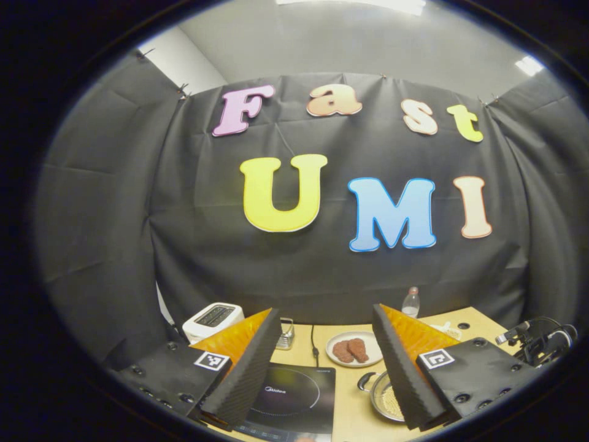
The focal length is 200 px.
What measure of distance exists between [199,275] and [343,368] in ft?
2.331

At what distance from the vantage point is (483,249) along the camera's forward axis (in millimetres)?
575

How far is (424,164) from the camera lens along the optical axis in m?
0.683

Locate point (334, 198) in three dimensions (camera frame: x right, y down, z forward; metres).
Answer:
(0.151, -0.097, 0.725)

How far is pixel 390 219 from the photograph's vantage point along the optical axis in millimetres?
682

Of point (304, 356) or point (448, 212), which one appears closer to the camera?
point (304, 356)

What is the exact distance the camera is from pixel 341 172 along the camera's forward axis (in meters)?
0.735

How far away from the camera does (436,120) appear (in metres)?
0.687

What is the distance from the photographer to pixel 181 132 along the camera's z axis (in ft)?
2.822

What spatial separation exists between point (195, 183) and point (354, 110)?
0.836 metres

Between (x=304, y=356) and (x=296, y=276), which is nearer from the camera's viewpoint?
(x=304, y=356)

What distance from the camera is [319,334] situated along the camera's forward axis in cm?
62.7

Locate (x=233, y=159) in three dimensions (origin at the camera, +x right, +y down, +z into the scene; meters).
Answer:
(-0.276, -0.302, 0.801)

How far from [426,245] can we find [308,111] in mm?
868

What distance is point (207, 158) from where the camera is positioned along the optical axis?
81.6 cm

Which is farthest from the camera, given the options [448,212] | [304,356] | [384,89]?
[384,89]

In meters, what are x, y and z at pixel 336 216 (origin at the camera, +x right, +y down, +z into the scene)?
(0.156, -0.020, 0.717)

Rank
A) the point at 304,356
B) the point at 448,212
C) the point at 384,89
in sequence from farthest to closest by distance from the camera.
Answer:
the point at 384,89, the point at 448,212, the point at 304,356

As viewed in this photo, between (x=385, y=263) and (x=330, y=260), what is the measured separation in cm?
21.4

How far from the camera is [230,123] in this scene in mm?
851

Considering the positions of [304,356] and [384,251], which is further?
[384,251]

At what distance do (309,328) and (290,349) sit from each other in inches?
6.21

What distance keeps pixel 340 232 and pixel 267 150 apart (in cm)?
49.8
